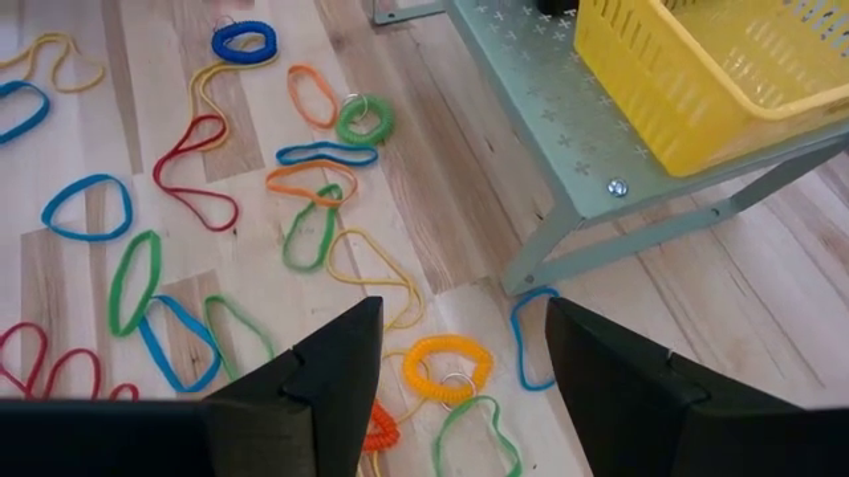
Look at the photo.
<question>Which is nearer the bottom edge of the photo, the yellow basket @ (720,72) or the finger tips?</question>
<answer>The finger tips.</answer>
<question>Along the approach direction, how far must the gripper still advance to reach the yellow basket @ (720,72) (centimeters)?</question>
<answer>~5.7 centimeters.</answer>
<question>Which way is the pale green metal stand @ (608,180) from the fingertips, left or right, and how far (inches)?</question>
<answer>2.8 inches to the right.</answer>
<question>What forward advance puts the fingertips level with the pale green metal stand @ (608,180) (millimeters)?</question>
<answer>~93 millimeters.</answer>
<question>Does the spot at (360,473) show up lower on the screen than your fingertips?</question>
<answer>Yes.</answer>
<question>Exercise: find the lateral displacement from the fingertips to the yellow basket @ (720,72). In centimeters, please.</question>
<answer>8.7 centimeters to the right.</answer>
